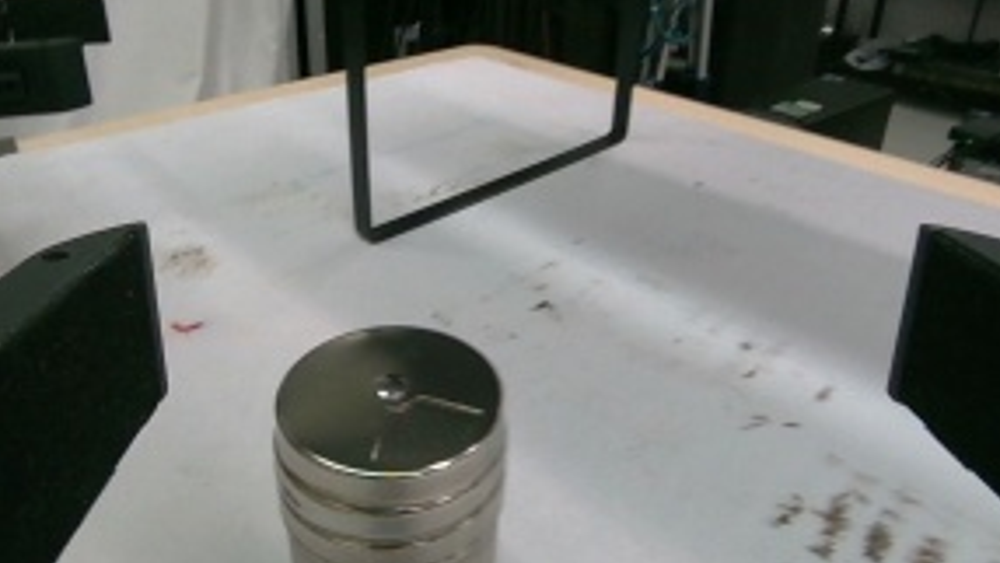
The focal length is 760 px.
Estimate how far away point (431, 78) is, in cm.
59.4
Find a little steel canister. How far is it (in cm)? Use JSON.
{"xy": [389, 424], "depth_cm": 12.5}
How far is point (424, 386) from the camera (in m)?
0.13
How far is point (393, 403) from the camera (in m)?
0.13
